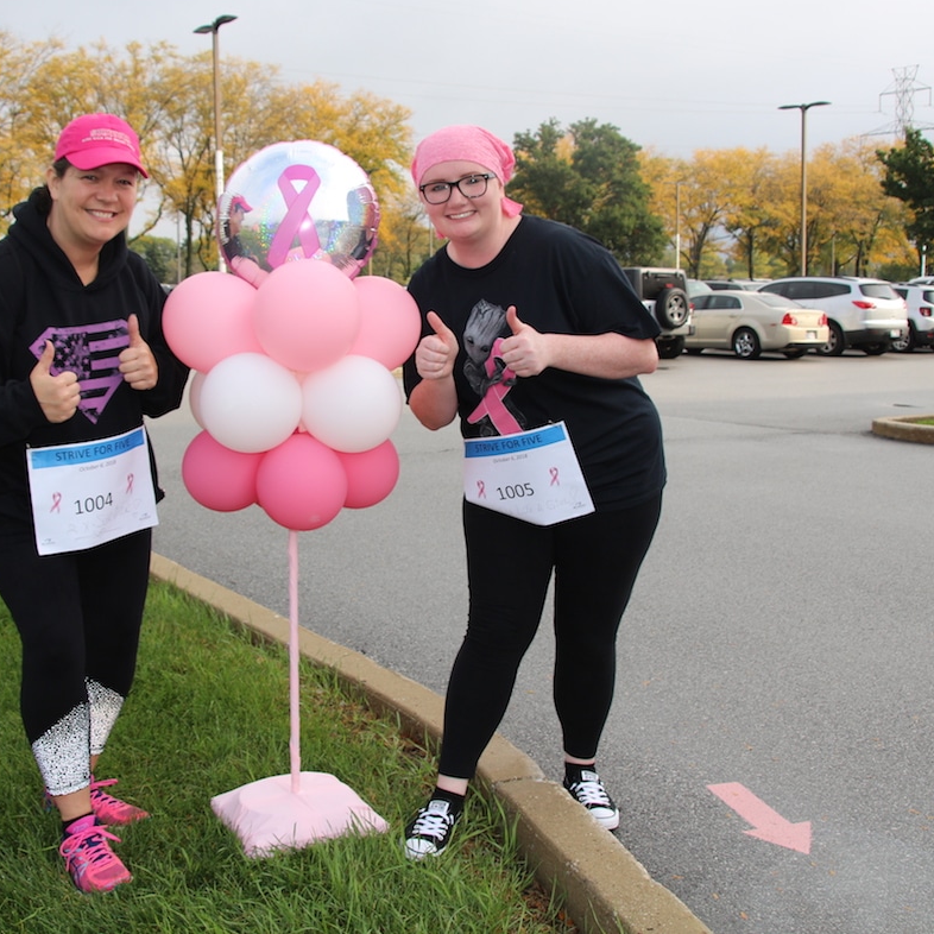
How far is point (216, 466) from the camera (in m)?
2.711
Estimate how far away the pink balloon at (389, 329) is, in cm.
262.3
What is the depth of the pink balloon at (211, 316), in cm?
258.4
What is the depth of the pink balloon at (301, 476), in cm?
265.4
